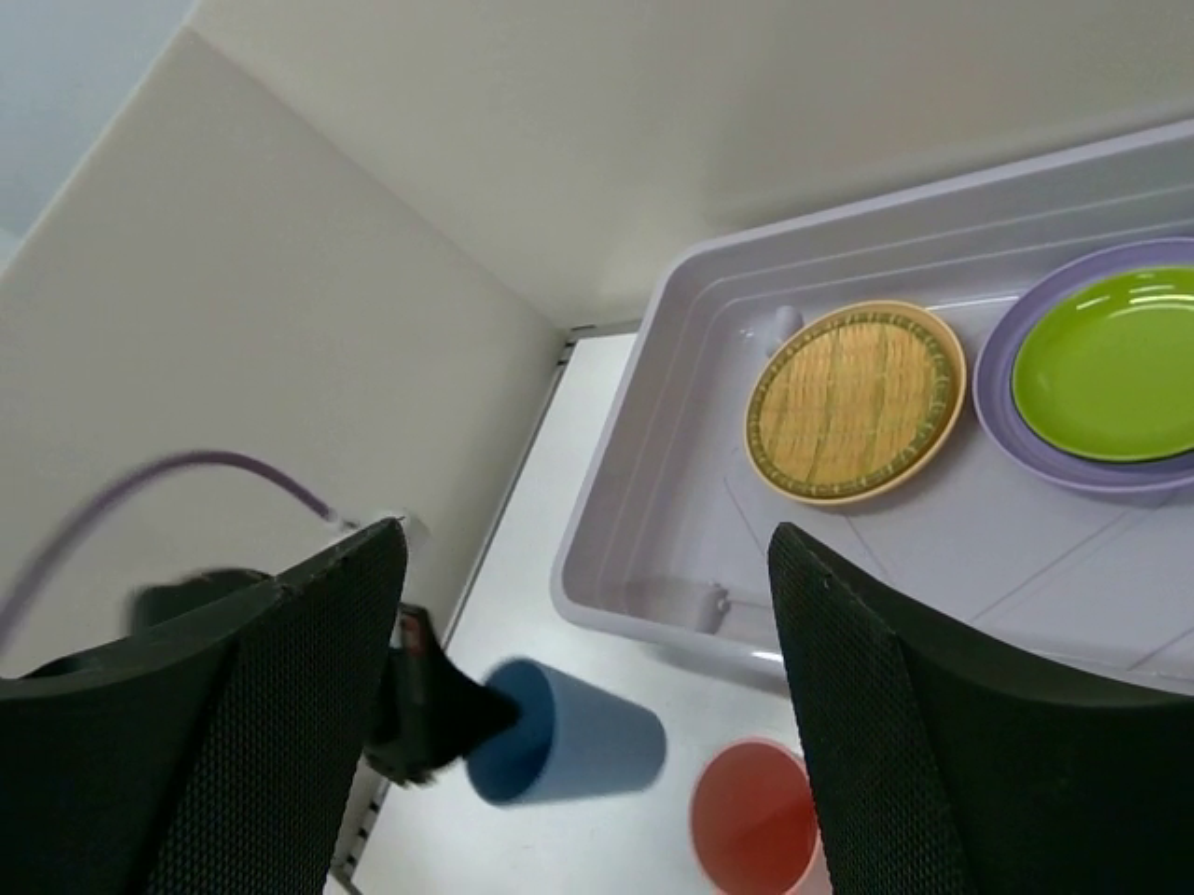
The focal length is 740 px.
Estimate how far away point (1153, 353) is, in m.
0.491
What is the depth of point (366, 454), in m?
0.866
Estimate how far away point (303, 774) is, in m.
0.101
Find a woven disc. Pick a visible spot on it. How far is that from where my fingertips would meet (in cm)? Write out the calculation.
Where the fingertips would meet: pixel (584, 536), depth ~ 14.9 cm
Woven disc: pixel (855, 401), depth ~ 63.6 cm
Ahead = object depth - fingertip depth = 63.6 - 14.9 = 48.7 cm
Right of the fingertips ~ 21.6 cm
Down from the fingertips ~ -5.4 cm
Straight-line distance = sqrt(ahead**2 + right**2 + down**2) = sqrt(48.7**2 + 21.6**2 + (-5.4)**2) = 53.5 cm
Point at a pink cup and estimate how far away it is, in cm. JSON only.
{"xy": [752, 815], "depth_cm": 46.8}
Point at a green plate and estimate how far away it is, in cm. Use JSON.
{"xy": [1105, 364], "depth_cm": 51.0}
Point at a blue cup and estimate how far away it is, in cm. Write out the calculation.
Location: (583, 744)
Edge pixels: (555, 800), (584, 683)
Apparent size = sqrt((584 - 555)**2 + (800 - 683)**2) = 121 px
Physical size ~ 7.3 cm
Depth = focal length * physical size / apparent size = 740 * 7.3 / 121 = 44.6 cm
